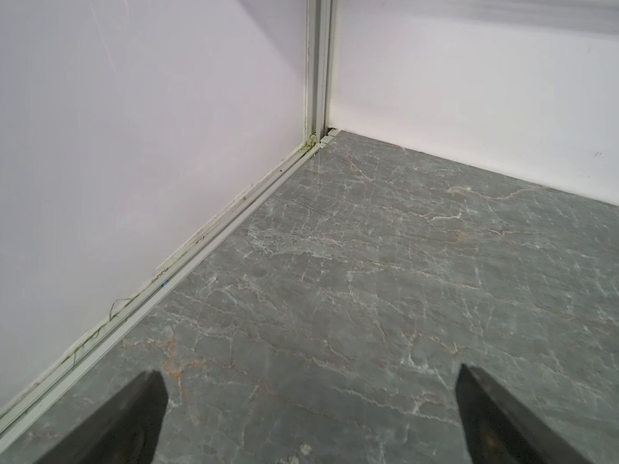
Input: in the picture how much farther away the spot at (73, 292) is than the spot at (304, 446)
1: 2.9 centimeters 2: 5.4 centimeters
Output: 2
Input: Which one is closer up, the spot at (298, 439) or the spot at (164, 310)?
1: the spot at (298, 439) 2: the spot at (164, 310)
Output: 1
Input: i need the depth for the spot at (161, 207)
1: 63.4 centimeters 2: 21.1 centimeters 3: 30.5 centimeters 4: 44.0 centimeters
Output: 3
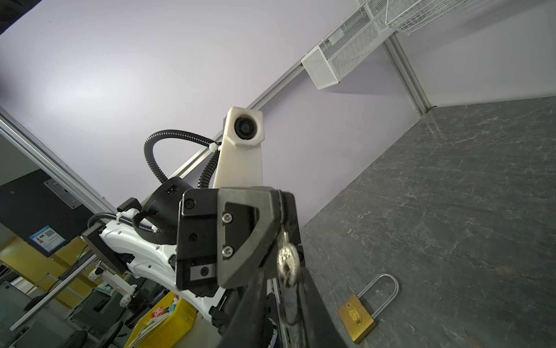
Input: in the picture how much farther away the spot at (323, 89) is than the spot at (351, 252)
1: 43.7 centimeters 2: 21.1 centimeters
Output: 2
Input: Which one is closer up, the spot at (452, 83) or the spot at (376, 310)?
1: the spot at (376, 310) 2: the spot at (452, 83)
Output: 1
Input: i need the depth for the spot at (234, 28)
1: 16.4 centimeters 2: 31.1 centimeters 3: 58.8 centimeters 4: 111.1 centimeters
Output: 3
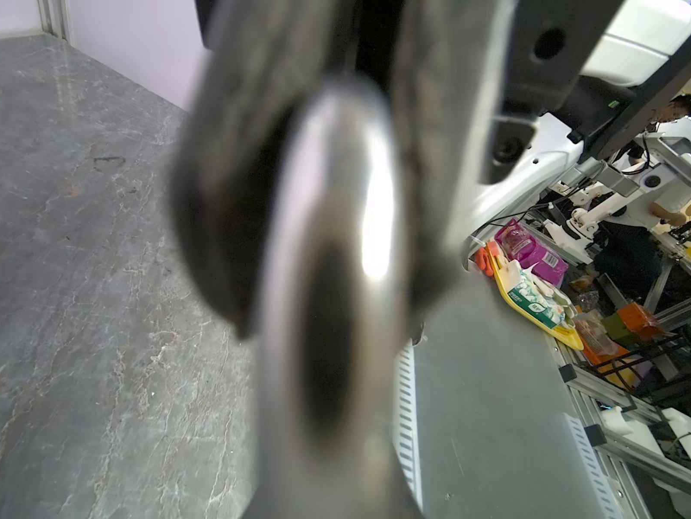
Input: in the picture how much farther away the spot at (8, 115) is than the spot at (523, 145)
1: 28.4 centimeters 2: 14.0 centimeters
Output: 1
Input: Which one is closer up, the spot at (129, 299) or the spot at (569, 252)?
1: the spot at (129, 299) 2: the spot at (569, 252)
Output: 1
Input: i need the depth for the spot at (99, 268)
1: 47.3 centimeters 2: 31.9 centimeters 3: 70.0 centimeters
Output: 2
